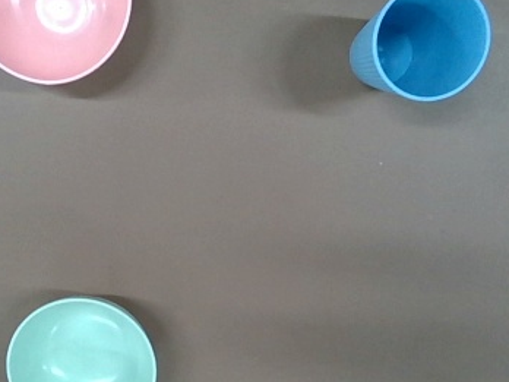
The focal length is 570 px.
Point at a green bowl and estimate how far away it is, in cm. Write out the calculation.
Pixel: (82, 366)
Opposite edges: (6, 368), (157, 368)
Apparent size = 157 − 6 = 151 px
Actual size ≈ 13.9 cm
Distance from the camera = focal length × actual size ÷ apparent size = 570 × 13.9 ÷ 151 = 52.5 cm
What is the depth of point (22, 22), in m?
0.485
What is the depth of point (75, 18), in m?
0.490
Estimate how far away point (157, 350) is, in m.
0.561
